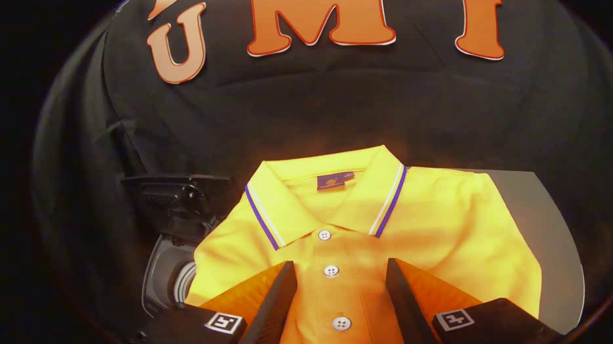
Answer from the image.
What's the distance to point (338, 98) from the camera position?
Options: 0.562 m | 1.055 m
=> 0.562 m
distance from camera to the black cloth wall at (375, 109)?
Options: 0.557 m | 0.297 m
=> 0.557 m
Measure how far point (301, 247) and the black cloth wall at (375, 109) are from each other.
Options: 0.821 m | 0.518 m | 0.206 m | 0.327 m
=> 0.518 m
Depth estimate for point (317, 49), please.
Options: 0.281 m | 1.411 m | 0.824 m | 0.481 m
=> 0.481 m
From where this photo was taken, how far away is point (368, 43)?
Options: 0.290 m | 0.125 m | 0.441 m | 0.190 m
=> 0.441 m
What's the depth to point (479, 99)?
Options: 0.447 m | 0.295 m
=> 0.447 m
